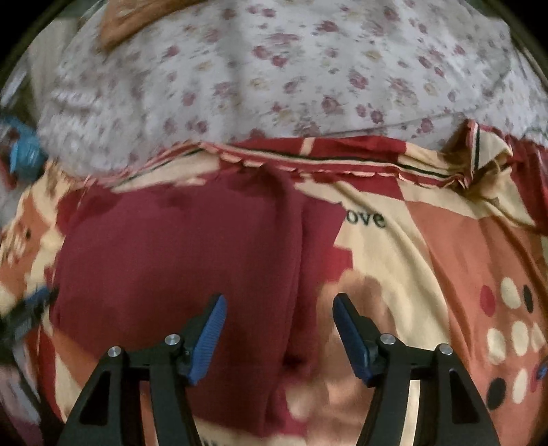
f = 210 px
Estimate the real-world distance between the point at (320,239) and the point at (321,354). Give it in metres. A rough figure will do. 0.09m
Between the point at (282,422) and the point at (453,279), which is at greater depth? The point at (453,279)
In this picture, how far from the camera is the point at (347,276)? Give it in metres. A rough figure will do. 0.17m
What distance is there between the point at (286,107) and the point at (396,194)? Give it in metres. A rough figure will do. 0.19m
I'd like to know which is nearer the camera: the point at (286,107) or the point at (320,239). The point at (320,239)
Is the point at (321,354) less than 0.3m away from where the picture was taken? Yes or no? Yes
